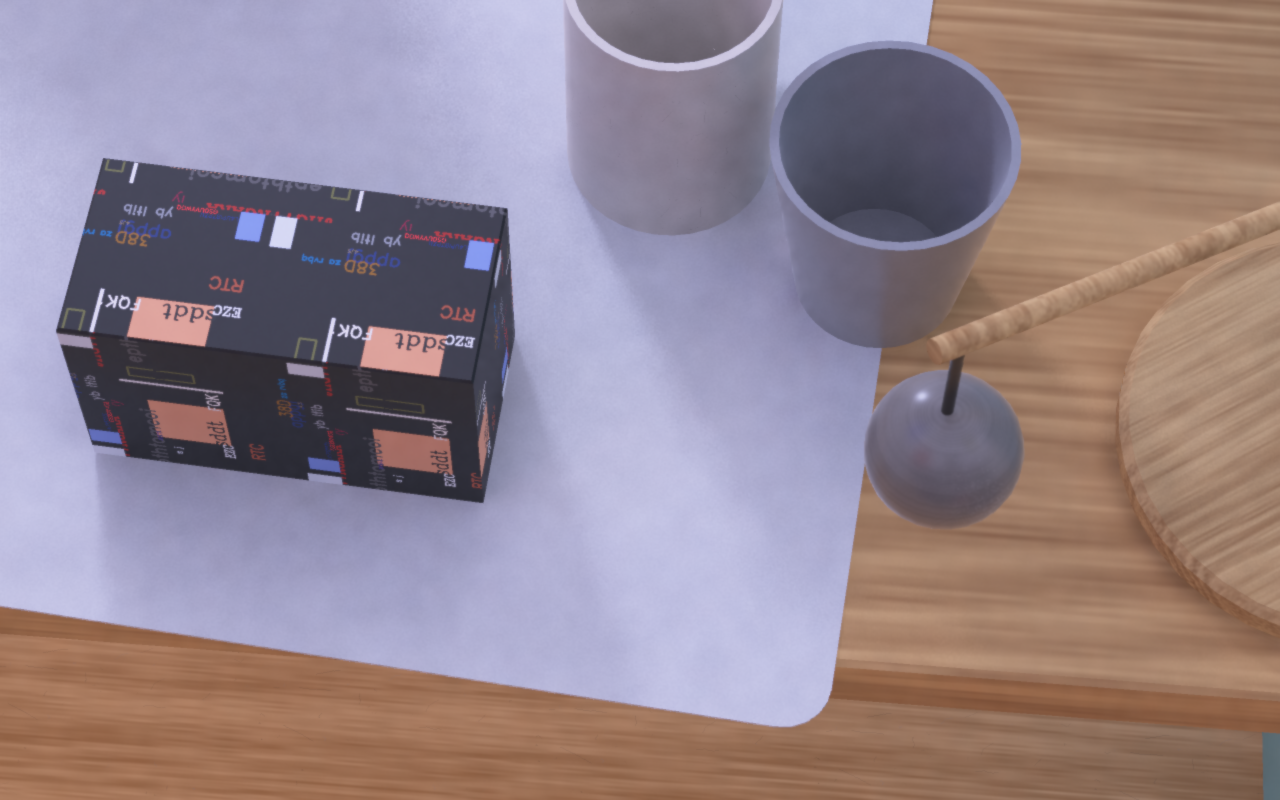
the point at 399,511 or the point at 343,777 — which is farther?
the point at 343,777

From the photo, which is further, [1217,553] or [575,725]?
[575,725]

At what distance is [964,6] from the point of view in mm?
1081

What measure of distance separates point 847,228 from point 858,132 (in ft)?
0.134

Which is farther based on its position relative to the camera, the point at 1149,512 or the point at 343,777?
the point at 343,777

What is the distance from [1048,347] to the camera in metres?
1.014

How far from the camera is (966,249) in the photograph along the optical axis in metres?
0.953

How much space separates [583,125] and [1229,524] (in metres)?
0.246

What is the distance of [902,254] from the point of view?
0.939 meters

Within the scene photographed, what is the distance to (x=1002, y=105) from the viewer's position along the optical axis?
96.2cm

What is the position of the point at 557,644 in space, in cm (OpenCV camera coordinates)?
(-2.6, 7.7, 95.9)

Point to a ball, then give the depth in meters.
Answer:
(943,451), 0.793 meters

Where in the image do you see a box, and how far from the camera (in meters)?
(291, 329), 0.921 meters

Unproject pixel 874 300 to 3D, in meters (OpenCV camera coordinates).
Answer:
(0.075, -0.032, 0.974)

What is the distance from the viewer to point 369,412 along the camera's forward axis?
0.939m

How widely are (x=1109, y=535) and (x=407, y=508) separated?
0.226 m

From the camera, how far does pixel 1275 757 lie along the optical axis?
178.6 centimetres

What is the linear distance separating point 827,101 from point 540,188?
11.4 centimetres

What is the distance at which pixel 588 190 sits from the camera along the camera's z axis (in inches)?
40.67
